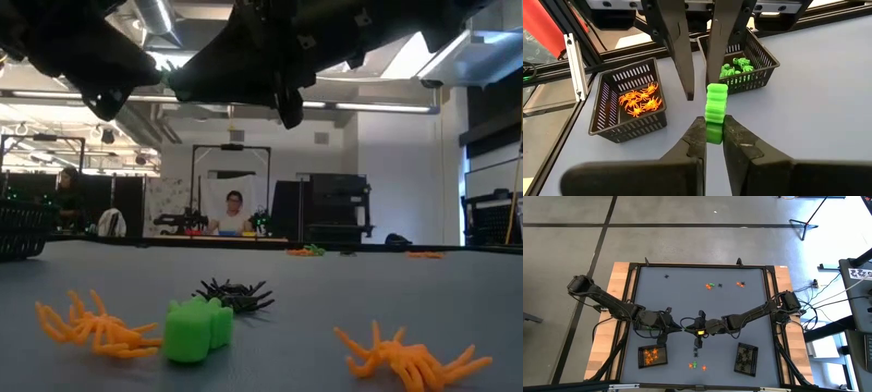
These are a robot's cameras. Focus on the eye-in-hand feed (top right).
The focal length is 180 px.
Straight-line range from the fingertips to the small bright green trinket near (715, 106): 0.019 meters.
